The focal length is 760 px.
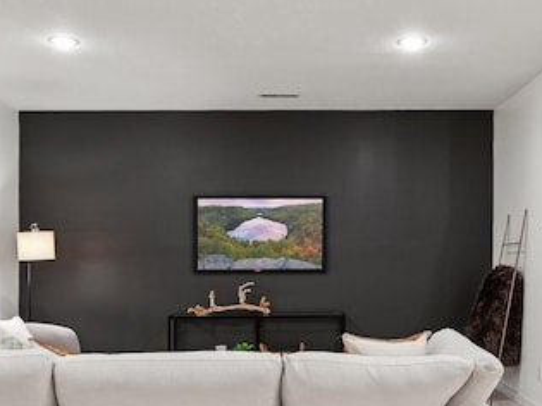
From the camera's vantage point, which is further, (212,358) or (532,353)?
(532,353)

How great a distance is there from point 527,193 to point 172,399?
435cm

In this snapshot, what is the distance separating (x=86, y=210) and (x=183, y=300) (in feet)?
4.09

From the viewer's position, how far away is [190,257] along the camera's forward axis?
23.6ft

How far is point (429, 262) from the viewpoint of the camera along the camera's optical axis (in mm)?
7251

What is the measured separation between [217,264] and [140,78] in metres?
2.03

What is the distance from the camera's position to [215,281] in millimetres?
7173

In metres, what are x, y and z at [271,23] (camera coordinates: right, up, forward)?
(0.00, 1.05, 4.54)

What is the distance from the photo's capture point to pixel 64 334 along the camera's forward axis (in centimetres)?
580

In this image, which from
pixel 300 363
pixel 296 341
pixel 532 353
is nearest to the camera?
pixel 300 363

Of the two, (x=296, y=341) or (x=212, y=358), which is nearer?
(x=212, y=358)

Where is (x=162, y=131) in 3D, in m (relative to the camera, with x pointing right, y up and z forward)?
(-1.03, 0.67, 7.29)

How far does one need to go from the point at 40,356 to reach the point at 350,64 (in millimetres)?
3578

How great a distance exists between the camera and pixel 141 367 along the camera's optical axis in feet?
8.63

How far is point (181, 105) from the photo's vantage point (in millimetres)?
7066

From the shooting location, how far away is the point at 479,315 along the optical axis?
249 inches

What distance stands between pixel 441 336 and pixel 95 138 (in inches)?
186

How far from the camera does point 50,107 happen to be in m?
7.11

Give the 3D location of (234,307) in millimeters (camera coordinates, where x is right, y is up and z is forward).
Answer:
(-334, -962, 6972)

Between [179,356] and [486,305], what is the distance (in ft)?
13.8

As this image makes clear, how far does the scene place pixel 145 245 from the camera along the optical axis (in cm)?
720

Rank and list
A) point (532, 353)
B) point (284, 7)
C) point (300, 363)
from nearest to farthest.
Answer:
point (300, 363)
point (284, 7)
point (532, 353)

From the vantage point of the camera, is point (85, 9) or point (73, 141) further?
point (73, 141)
